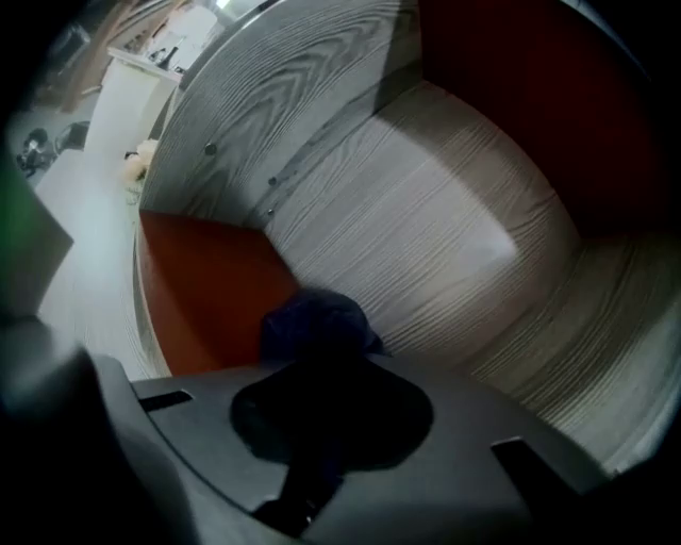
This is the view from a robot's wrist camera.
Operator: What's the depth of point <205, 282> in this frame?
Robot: 8.8 cm
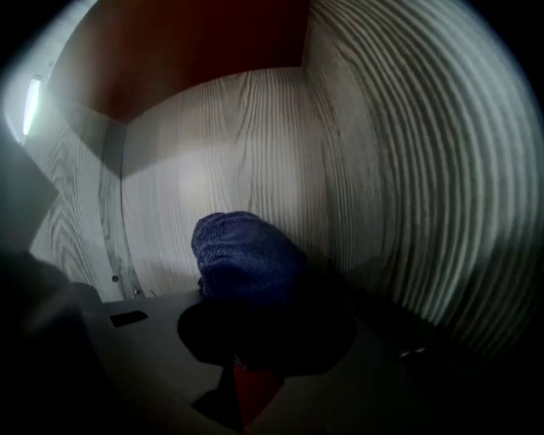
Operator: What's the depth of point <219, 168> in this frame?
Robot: 10.0 cm
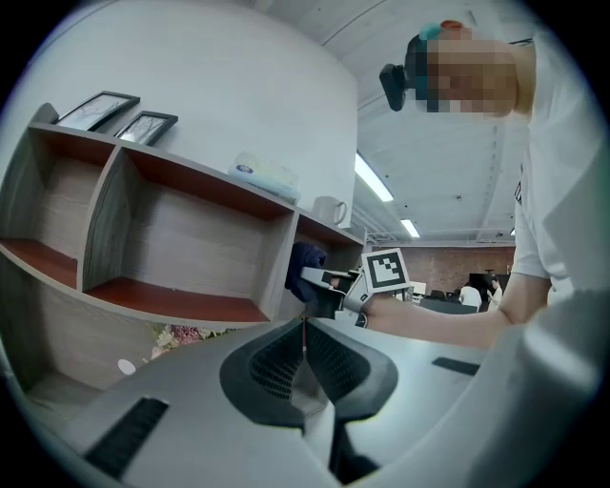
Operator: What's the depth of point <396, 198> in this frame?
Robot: 257.3 cm
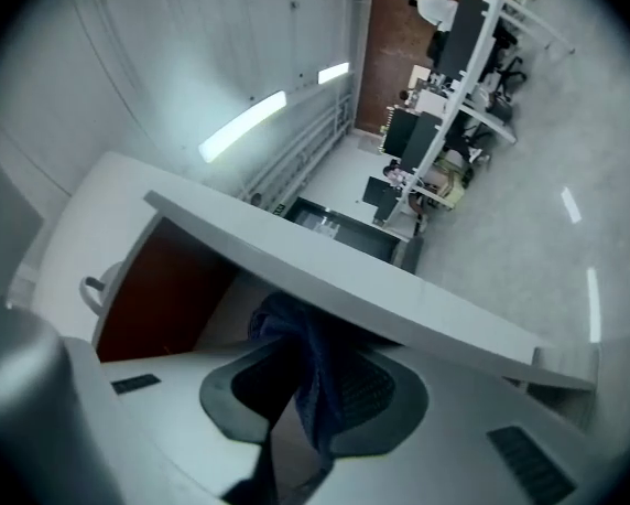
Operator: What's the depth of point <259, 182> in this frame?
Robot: 241.5 cm
